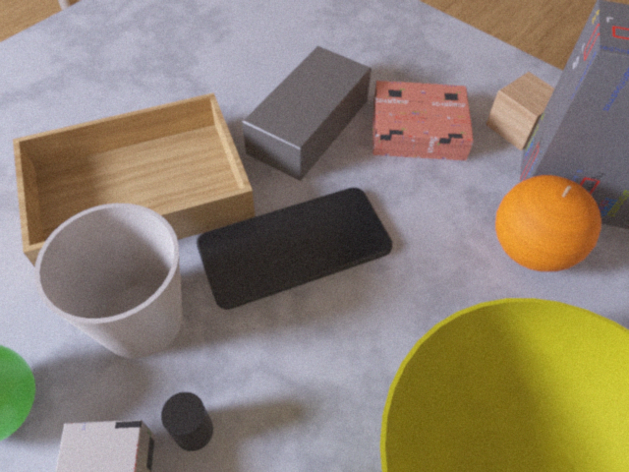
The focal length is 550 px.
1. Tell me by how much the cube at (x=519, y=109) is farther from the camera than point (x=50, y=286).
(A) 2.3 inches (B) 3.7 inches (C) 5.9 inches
(C) 5.9 inches
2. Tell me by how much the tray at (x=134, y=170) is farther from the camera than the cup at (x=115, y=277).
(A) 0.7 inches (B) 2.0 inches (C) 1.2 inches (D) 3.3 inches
(D) 3.3 inches
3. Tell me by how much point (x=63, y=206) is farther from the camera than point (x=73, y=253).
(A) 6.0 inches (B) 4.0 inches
(B) 4.0 inches
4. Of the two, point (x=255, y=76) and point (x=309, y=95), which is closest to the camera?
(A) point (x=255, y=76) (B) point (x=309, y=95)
(B) point (x=309, y=95)
